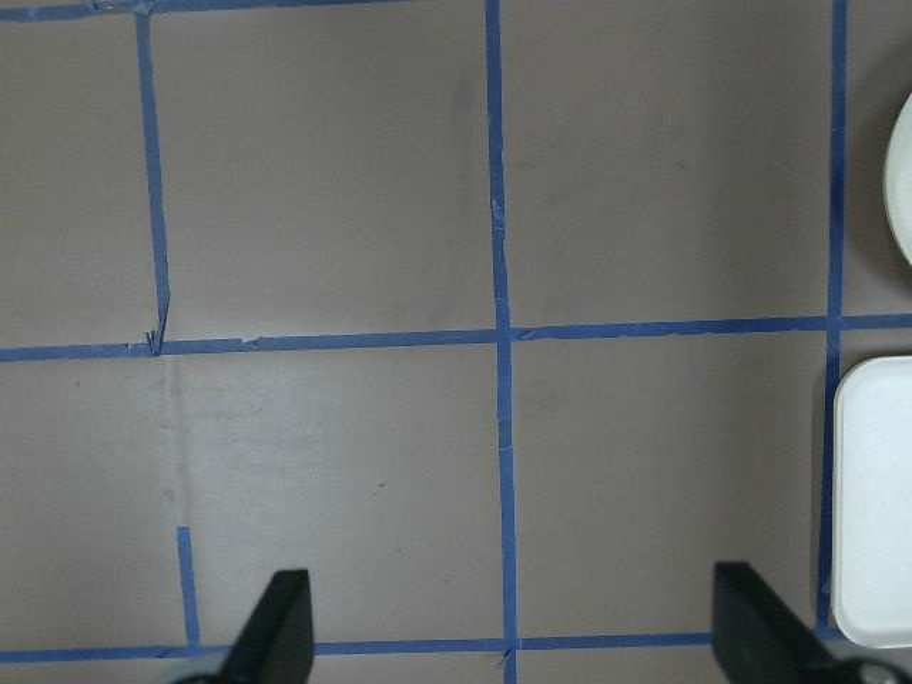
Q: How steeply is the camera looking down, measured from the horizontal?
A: Approximately 83 deg
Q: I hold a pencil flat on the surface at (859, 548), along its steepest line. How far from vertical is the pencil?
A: Approximately 90 deg
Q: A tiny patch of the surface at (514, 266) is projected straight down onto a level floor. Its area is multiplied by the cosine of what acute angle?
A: Approximately 0 deg
